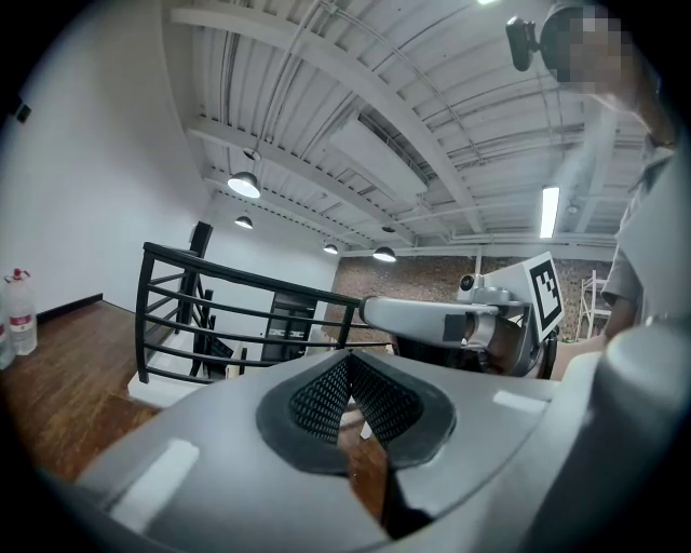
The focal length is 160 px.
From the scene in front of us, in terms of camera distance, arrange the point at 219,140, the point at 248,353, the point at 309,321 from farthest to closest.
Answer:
the point at 248,353 > the point at 219,140 > the point at 309,321

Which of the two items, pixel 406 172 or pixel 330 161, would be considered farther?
pixel 330 161

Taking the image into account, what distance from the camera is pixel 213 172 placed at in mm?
3077

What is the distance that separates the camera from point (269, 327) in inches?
242.73

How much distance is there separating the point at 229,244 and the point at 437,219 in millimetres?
6149

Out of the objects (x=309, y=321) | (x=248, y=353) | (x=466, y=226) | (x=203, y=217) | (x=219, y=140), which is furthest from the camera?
(x=248, y=353)

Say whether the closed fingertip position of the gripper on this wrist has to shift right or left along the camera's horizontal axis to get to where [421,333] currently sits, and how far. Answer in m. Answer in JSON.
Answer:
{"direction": "right", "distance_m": 0.048}

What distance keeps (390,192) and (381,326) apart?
2.788 m

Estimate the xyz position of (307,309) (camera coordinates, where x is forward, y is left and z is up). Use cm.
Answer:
(701.4, 173.2, -168.1)

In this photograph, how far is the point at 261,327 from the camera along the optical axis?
5691 mm

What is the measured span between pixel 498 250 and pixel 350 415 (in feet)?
12.881

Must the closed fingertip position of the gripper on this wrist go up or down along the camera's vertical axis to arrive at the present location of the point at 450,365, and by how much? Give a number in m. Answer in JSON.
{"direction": "down", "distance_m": 0.039}

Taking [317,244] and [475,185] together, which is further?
[317,244]

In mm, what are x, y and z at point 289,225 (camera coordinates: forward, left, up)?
(6062, 2202, 1818)

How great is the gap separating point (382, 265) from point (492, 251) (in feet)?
10.763

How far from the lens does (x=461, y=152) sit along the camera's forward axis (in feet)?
5.122

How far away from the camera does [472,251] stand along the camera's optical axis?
10.251ft

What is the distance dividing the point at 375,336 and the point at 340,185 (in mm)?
4267

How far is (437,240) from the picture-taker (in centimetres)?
406.8

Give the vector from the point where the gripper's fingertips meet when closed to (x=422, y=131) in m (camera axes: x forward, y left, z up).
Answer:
(1.215, -0.808, 1.555)

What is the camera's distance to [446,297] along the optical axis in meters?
3.454

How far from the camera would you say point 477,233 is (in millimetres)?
2748

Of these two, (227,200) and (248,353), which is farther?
(248,353)

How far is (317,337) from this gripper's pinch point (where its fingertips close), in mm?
7308

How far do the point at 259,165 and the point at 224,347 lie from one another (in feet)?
16.466

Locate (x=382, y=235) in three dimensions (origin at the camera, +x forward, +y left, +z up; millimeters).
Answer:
(5412, -1243, 1216)

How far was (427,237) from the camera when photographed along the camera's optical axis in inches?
171.86
